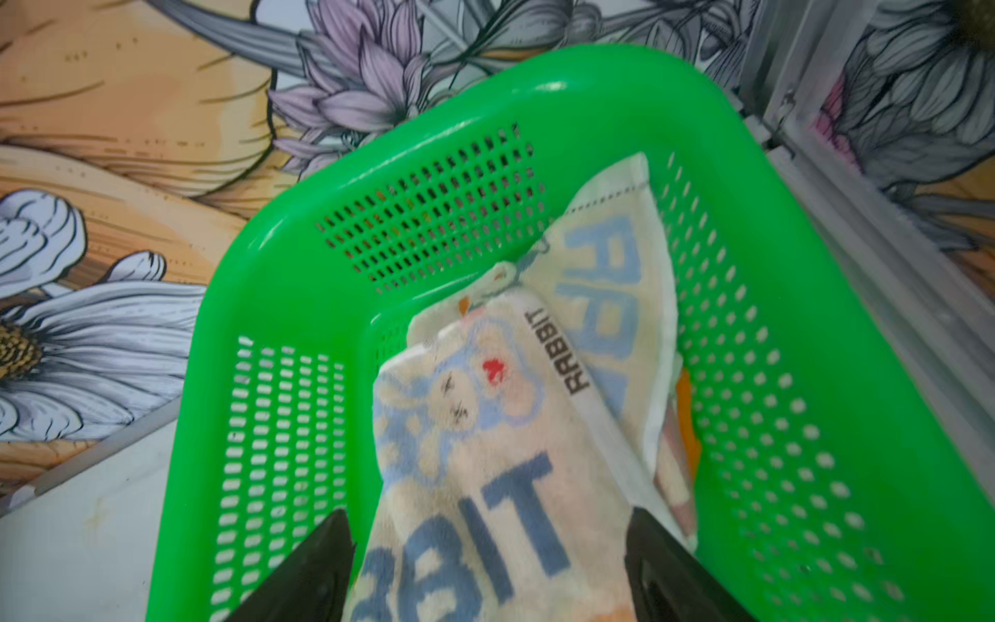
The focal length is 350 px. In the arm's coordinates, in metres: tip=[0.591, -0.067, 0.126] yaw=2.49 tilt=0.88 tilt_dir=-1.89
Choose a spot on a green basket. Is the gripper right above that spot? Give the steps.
Green basket: at (848, 517)
Where the gripper would land: (534, 506)
Error right in the picture ≈ 0.094 m
Error up in the picture ≈ 0.002 m
Picture right, in the arm's axes = (cos(yaw), sin(yaw)) = (cos(2.49), sin(2.49)) = (-0.795, 0.606)
Picture up, in the arm's axes = (-sin(yaw), cos(yaw)) = (-0.606, -0.795)
Move = error right × picture right + error up × picture up = 0.094 × (-0.795, 0.606) + 0.002 × (-0.606, -0.795) = (-0.076, 0.055) m
Target = tip + move = (0.591, -0.067) + (-0.076, 0.055) = (0.515, -0.012) m
Length of the move = √((-0.076)² + 0.055²) = 0.094 m
Lined up (within 0.02 m)? 0.094 ≥ 0.02, so no
